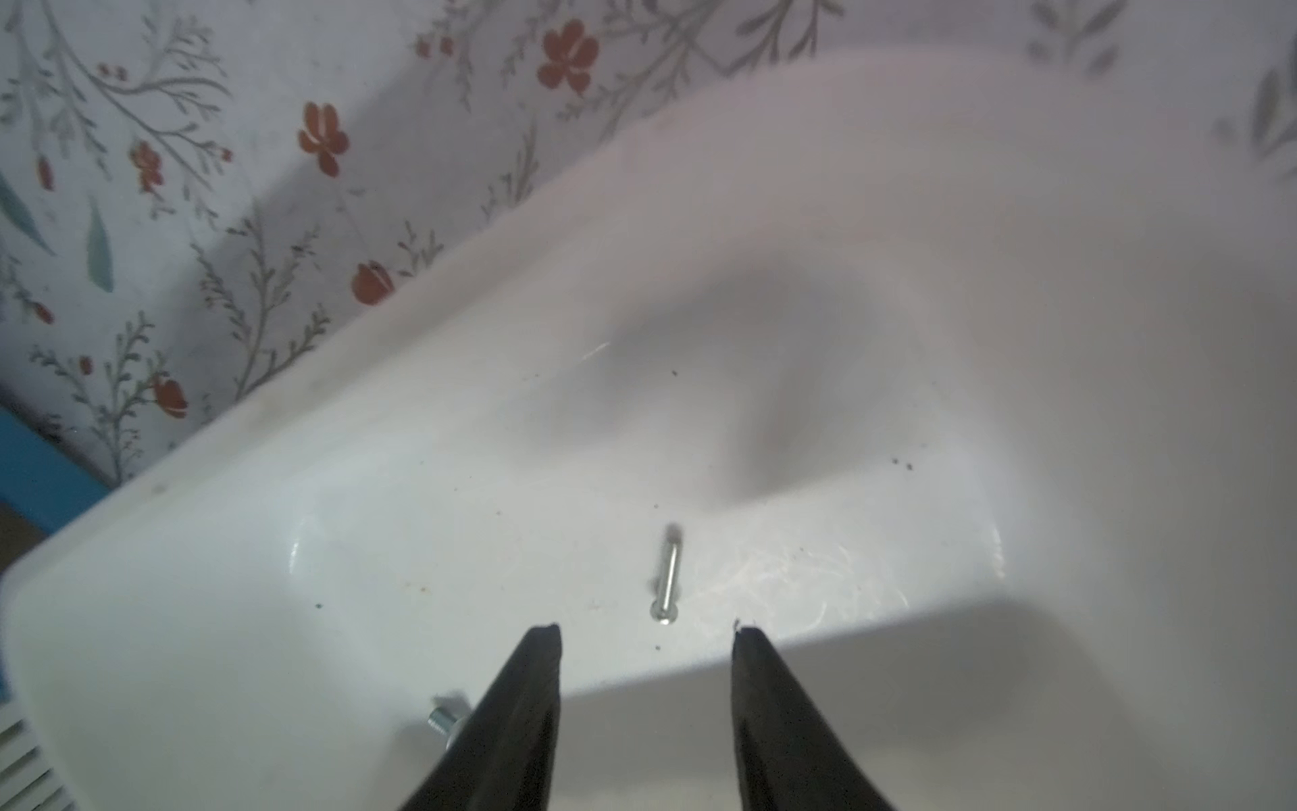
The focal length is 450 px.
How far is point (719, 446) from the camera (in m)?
0.115
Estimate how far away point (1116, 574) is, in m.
0.103
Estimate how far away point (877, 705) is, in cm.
12.3
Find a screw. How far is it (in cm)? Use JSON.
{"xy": [664, 612], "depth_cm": 13.0}
